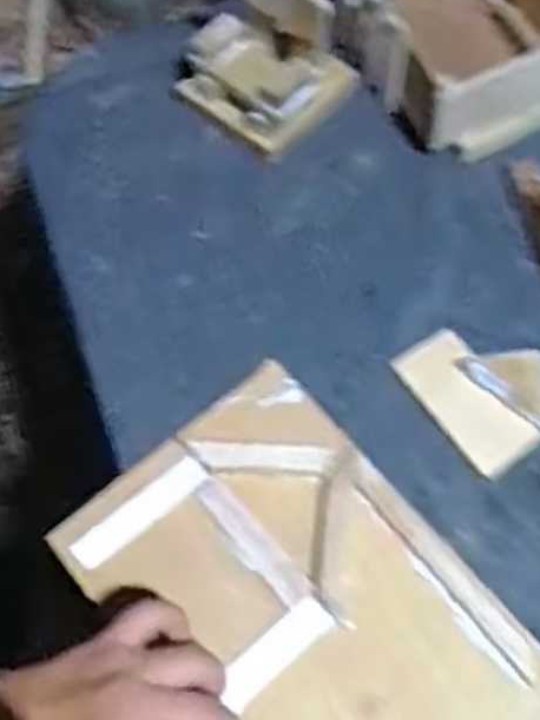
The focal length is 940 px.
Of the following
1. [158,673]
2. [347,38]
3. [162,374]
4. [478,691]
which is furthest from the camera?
[347,38]

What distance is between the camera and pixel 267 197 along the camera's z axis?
64.8 centimetres

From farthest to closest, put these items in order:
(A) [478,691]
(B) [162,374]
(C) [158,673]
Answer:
(B) [162,374] → (A) [478,691] → (C) [158,673]

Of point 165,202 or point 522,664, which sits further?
point 165,202

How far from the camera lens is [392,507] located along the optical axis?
1.749 feet

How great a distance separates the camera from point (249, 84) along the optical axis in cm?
63.1

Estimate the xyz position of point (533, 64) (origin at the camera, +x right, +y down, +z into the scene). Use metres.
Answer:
(0.171, -0.192, 0.604)

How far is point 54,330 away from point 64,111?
846 millimetres

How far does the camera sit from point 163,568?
0.521m

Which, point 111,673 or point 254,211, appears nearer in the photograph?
point 111,673

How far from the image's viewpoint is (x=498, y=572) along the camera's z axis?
527 millimetres

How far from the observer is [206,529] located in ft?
1.734

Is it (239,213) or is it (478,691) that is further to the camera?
(239,213)

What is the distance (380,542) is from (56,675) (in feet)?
0.609

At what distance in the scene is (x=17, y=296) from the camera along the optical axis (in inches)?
58.74

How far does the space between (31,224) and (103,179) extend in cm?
92.7

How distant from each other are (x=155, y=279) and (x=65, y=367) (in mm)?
874

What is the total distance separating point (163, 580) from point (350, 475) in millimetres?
119

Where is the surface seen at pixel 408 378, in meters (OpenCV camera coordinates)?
(0.085, 0.011, 0.576)

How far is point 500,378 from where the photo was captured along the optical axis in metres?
0.557

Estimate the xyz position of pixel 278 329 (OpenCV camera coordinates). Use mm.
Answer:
(6, -20, 604)

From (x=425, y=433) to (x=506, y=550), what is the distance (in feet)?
0.269

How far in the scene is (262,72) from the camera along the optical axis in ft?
2.067
